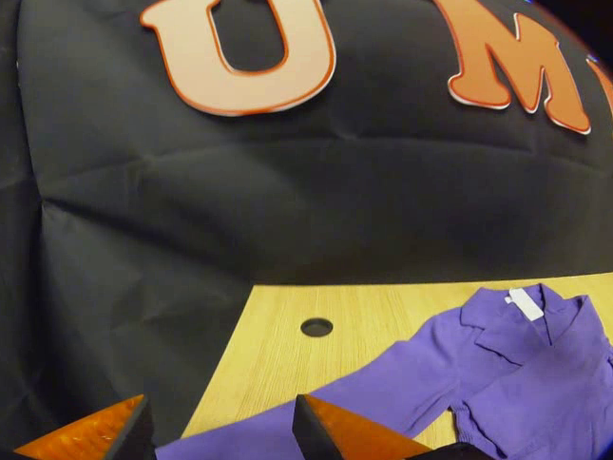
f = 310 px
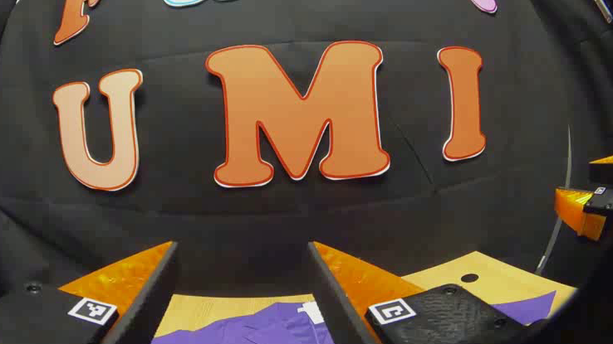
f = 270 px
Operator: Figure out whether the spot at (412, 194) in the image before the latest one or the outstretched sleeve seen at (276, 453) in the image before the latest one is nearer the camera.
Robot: The outstretched sleeve seen at (276, 453) in the image before the latest one
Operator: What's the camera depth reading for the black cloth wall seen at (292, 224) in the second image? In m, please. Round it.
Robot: Roughly 0.62m
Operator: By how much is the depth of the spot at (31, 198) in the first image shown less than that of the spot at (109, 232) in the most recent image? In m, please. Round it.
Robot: 0.12m
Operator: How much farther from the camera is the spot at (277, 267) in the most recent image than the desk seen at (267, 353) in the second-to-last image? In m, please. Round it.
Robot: 0.21m
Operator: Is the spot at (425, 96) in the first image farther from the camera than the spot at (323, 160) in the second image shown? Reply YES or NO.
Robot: NO
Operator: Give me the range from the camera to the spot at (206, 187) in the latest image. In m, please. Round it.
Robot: Roughly 0.56m
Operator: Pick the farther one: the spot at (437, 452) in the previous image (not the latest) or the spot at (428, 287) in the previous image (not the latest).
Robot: The spot at (428, 287) in the previous image (not the latest)
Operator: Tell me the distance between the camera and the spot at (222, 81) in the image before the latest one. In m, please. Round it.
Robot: Roughly 0.44m
